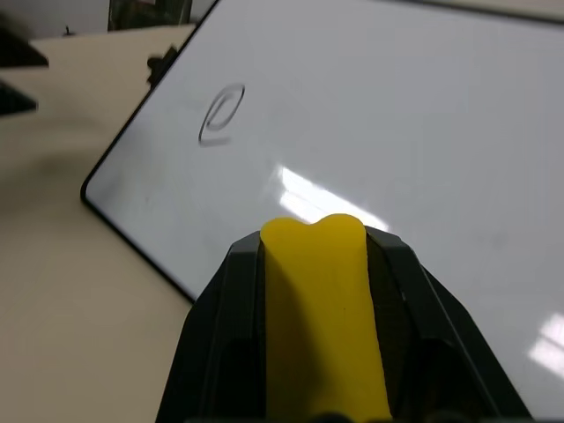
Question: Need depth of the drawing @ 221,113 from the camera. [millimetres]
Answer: 222 millimeters

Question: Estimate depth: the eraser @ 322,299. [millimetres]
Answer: 85 millimeters

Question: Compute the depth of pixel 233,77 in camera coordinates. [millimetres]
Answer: 227 millimeters

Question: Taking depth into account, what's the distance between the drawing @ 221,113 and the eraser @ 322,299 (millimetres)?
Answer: 167 millimeters

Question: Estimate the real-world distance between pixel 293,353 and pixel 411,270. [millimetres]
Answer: 32 millimeters

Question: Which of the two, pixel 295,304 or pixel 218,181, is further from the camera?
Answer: pixel 218,181

